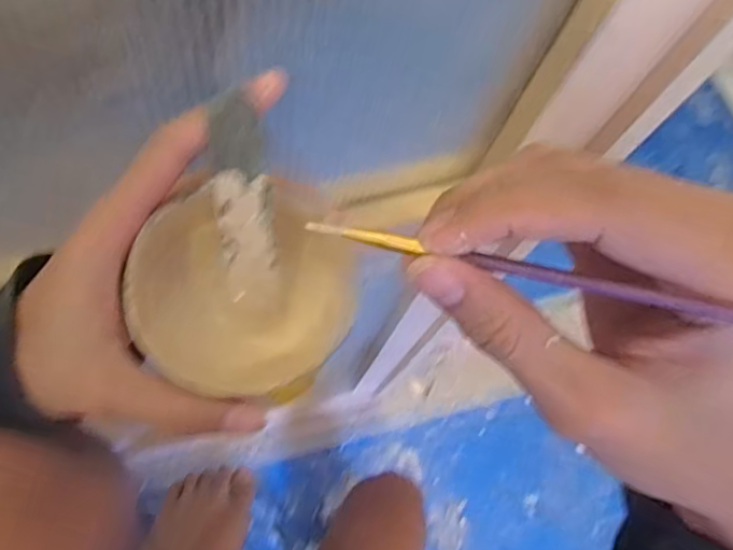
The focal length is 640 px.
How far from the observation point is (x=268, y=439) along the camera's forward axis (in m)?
1.169

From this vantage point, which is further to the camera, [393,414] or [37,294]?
[393,414]

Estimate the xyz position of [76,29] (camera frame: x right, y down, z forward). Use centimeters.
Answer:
(-48.9, -41.5, 102.4)

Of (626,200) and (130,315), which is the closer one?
(626,200)

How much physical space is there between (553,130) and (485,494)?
0.974 meters

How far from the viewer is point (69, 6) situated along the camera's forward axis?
1004 millimetres

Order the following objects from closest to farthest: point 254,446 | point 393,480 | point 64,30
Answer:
point 393,480
point 64,30
point 254,446

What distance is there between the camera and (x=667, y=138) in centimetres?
154.6

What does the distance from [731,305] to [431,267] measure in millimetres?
69

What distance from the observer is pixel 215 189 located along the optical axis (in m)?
0.230

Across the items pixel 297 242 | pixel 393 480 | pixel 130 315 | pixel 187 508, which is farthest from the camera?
pixel 393 480

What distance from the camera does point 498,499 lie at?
1220mm

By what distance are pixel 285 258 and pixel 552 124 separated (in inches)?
7.72

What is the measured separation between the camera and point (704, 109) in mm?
1556

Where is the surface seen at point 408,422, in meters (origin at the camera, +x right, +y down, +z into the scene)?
(0.074, 0.280, 1.248)

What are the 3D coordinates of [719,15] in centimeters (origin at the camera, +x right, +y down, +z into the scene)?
(15.1, -11.3, 30.3)

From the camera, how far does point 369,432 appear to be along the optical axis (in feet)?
4.081

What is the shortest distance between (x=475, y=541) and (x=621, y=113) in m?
1.008

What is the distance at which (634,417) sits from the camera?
18.3 centimetres

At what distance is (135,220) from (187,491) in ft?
1.582

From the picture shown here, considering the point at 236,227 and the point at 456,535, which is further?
the point at 456,535

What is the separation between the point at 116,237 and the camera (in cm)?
22.6

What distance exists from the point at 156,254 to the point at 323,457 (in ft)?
3.307
